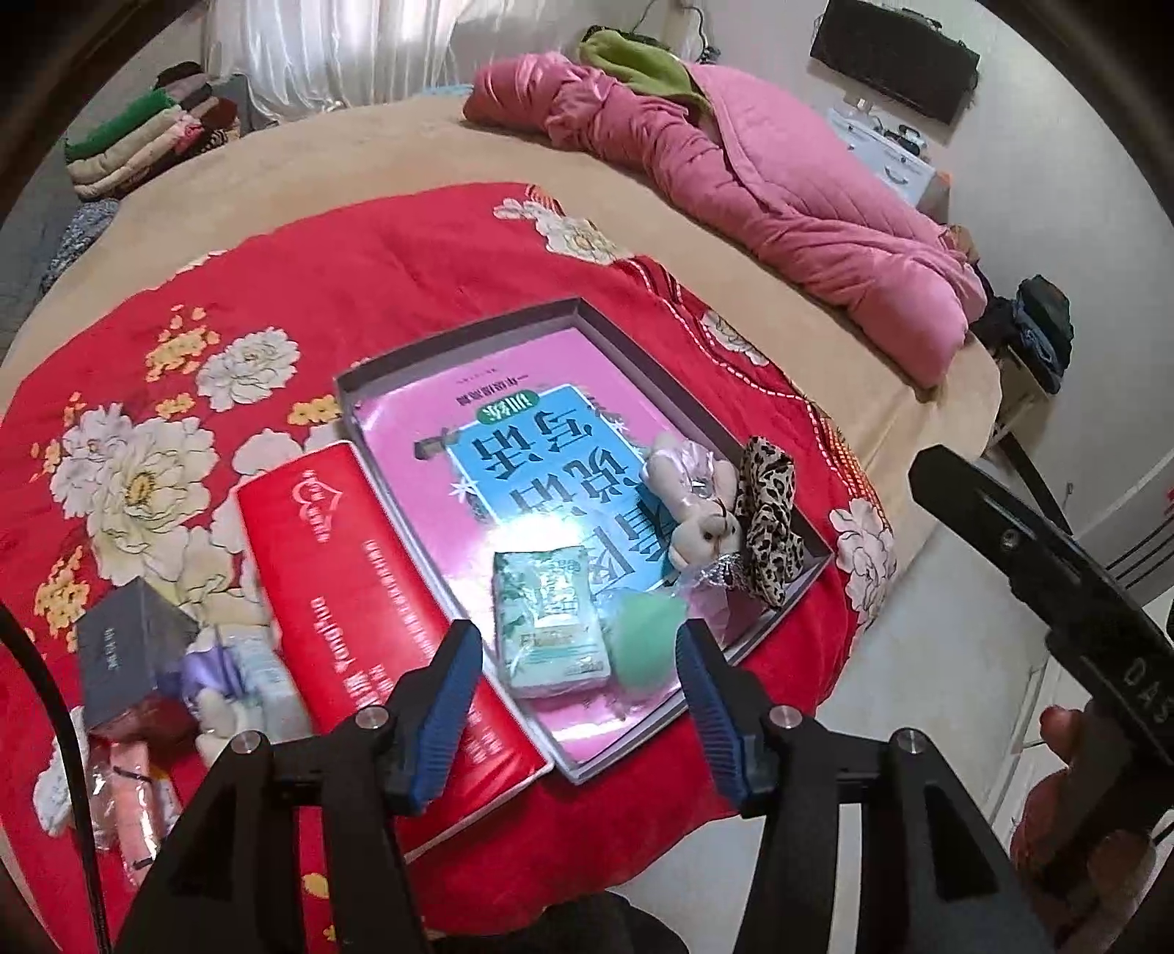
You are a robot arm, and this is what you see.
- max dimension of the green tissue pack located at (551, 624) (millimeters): 76
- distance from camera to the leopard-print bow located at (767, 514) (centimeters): 23.6
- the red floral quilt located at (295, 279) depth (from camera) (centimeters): 37.0
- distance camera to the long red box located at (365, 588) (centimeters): 16.4
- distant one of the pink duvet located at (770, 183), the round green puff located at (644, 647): pink duvet
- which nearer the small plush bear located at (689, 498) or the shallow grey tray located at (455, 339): small plush bear
